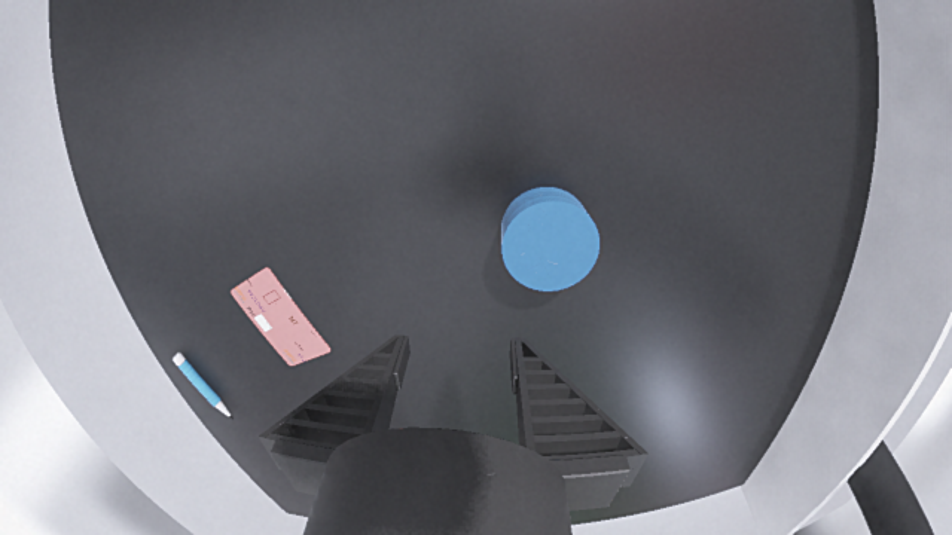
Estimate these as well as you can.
Depth-wise, along the approach, the cylinder at pixel (548, 240) lies in front of the fingers by 6.7 cm.
In this image, the depth of the card at pixel (278, 318) is roughly 26.9 cm.
Seen from the camera, the marker at pixel (200, 384) lies at a depth of 31.2 cm.
From the lens, the spot at pixel (415, 85) is about 18.8 cm away.
My fingers reach the spot at pixel (628, 37) once I move 9.0 cm right, 13.5 cm up and 9.2 cm forward.
